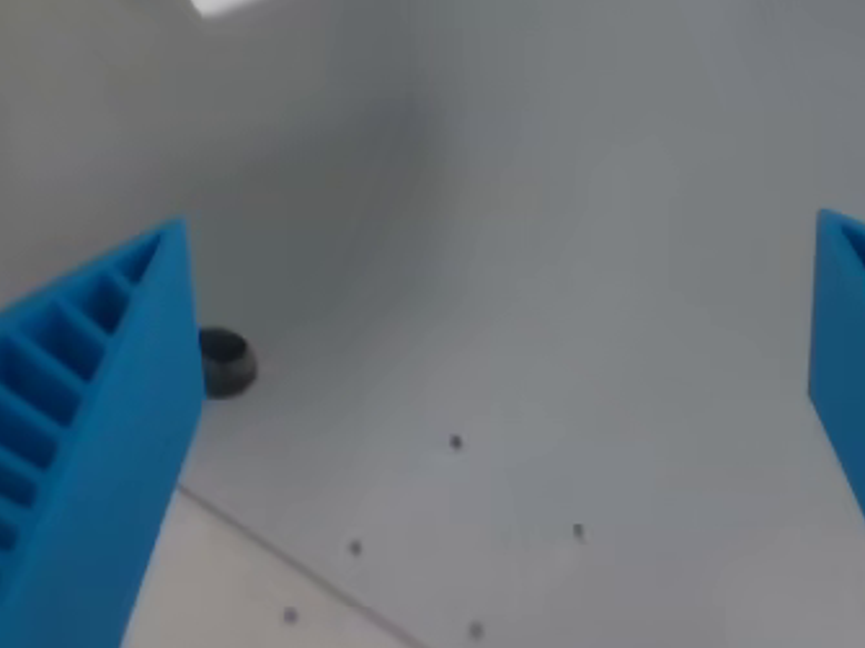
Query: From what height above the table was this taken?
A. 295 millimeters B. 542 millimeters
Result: A.
